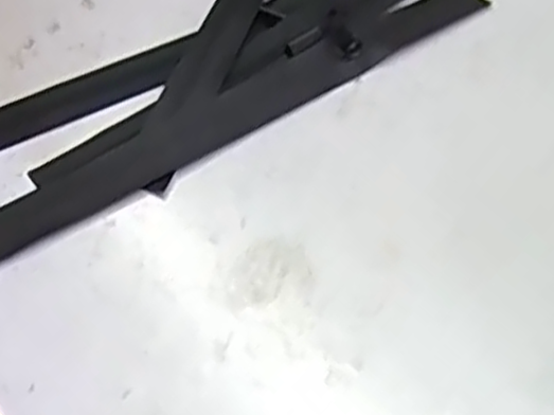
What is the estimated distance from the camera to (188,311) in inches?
16.11

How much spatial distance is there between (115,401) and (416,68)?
0.272 metres

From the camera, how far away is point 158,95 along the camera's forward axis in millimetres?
480

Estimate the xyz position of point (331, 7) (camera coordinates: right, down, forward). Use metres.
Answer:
(0.034, -0.126, 0.519)

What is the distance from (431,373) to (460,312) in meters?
0.037

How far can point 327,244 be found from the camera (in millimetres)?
437

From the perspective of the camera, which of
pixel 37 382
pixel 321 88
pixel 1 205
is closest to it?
pixel 37 382

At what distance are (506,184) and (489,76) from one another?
8.1cm

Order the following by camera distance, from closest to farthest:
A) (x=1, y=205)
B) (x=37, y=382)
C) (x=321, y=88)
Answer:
(x=37, y=382) → (x=1, y=205) → (x=321, y=88)

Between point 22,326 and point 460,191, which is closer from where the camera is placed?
point 22,326

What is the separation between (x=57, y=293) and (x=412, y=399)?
0.182 metres

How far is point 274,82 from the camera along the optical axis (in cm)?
49.1

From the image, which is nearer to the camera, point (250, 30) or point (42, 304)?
point (42, 304)

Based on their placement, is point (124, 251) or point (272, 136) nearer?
point (124, 251)

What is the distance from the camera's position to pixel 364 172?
0.465 meters

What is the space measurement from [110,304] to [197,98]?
0.139 metres

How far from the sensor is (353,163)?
46.8cm

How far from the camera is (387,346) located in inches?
16.11

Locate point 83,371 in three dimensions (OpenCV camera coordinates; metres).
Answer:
(-0.093, 0.079, 0.389)

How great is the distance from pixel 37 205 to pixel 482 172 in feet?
0.818

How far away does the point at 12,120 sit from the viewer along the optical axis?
46.5cm

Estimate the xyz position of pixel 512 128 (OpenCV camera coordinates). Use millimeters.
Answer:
(139, -47, 492)

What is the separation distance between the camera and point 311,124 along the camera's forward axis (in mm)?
481
